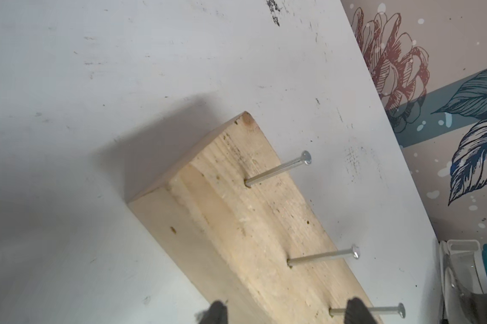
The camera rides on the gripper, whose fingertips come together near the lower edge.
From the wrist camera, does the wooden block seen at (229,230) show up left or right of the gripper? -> left
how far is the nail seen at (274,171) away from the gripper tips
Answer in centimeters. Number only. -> 7.0
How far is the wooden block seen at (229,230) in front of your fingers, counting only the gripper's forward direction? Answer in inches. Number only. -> 2.0
